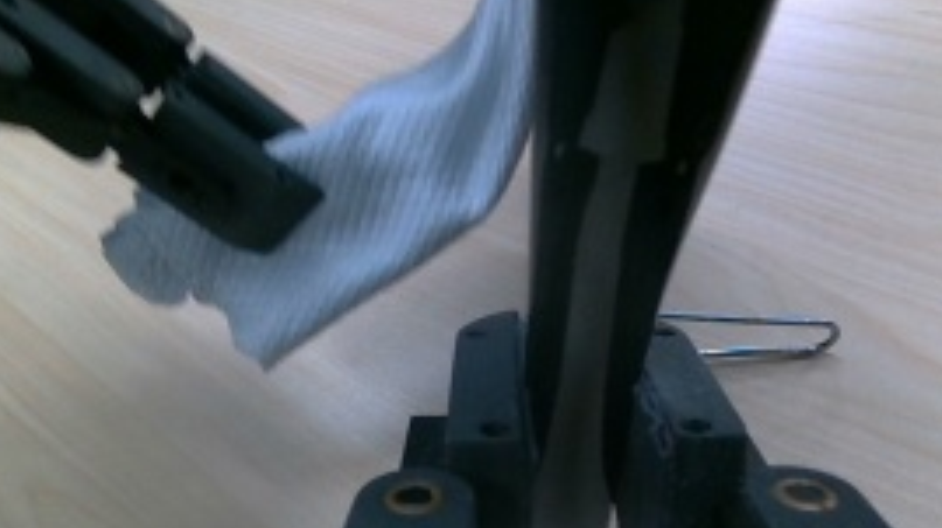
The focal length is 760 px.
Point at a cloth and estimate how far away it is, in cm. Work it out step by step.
Position in the image: (411, 159)
Edge pixels: (327, 119), (419, 264)
Size in pixels = sqrt((419 - 327)^2 + (264 - 119)^2) = 172 px
Actual size: about 3.8 cm
Distance = focal length * actual size / size in pixels = 760 * 3.8 / 172 = 16.8 cm
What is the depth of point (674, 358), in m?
0.09
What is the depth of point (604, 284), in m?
0.07
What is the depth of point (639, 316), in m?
0.08
